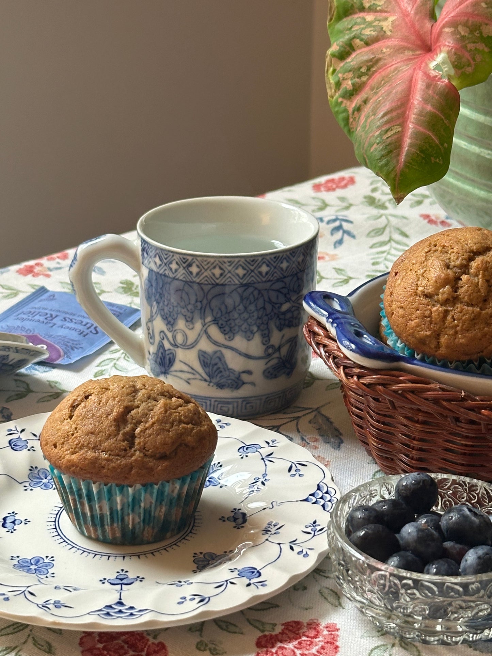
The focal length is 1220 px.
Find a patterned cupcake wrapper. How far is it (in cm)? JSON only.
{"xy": [130, 506], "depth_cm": 49.5}
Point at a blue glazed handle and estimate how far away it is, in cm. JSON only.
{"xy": [348, 328], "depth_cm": 52.0}
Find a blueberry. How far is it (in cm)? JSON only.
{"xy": [375, 541], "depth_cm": 44.6}
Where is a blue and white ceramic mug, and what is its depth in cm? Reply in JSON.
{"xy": [215, 298], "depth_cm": 57.4}
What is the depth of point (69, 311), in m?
0.719
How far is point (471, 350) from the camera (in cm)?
51.8
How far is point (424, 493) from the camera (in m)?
0.474
